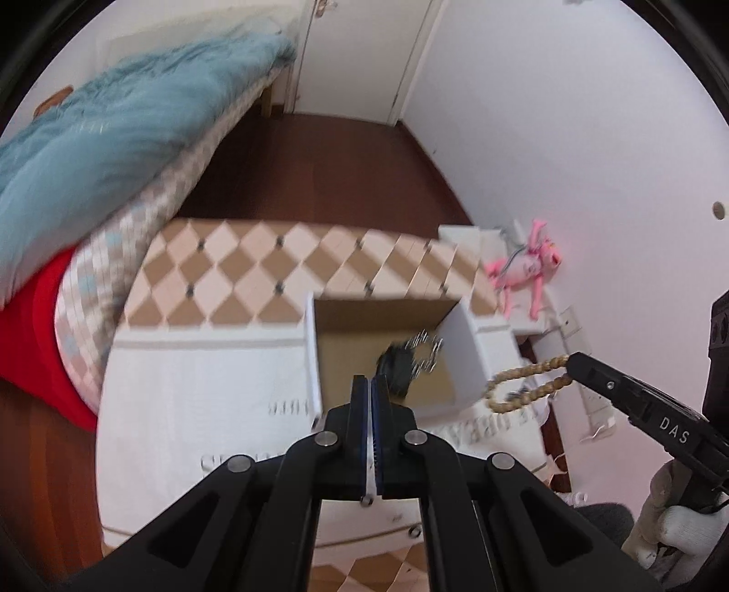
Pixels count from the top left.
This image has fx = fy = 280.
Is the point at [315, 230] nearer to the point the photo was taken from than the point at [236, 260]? no
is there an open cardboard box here yes
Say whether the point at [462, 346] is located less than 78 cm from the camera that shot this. yes
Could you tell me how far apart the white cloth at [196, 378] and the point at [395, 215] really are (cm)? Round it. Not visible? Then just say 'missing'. 119
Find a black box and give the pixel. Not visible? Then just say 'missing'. missing
